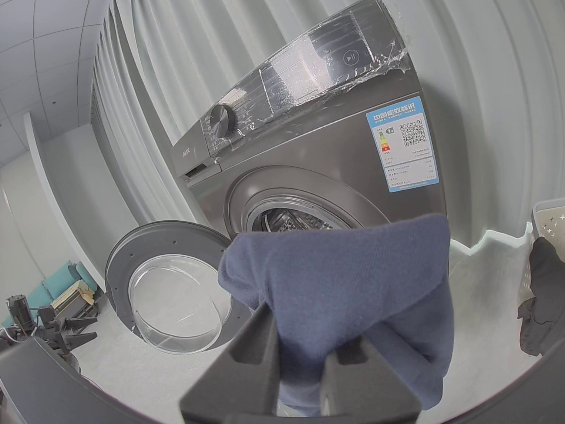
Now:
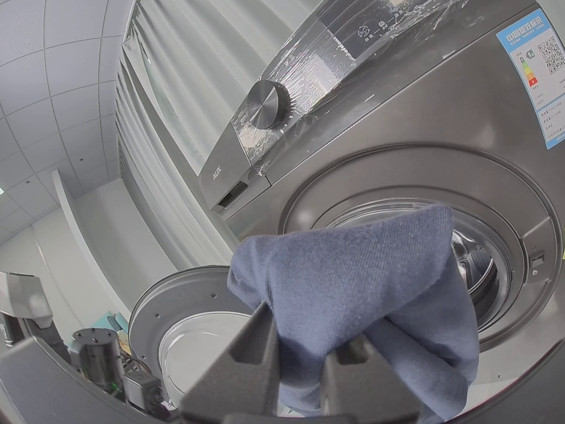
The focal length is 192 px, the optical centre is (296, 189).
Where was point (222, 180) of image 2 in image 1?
[189, 159]
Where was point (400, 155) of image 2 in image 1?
[296, 172]
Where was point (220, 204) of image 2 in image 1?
[186, 174]
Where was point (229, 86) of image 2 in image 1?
[209, 62]
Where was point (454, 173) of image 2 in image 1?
[327, 189]
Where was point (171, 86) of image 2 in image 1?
[156, 44]
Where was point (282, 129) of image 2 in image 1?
[230, 140]
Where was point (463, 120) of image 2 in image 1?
[332, 162]
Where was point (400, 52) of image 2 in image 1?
[300, 114]
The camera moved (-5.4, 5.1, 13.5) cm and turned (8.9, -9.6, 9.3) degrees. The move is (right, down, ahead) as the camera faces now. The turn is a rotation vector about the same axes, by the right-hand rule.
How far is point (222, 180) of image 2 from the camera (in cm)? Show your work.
Match in image 1: (189, 159)
Lens distortion: too large to triangulate
Depth ≈ 34.2 cm
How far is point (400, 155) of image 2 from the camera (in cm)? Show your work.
Match in image 1: (296, 172)
Lens distortion: too large to triangulate
Depth ≈ 18.0 cm
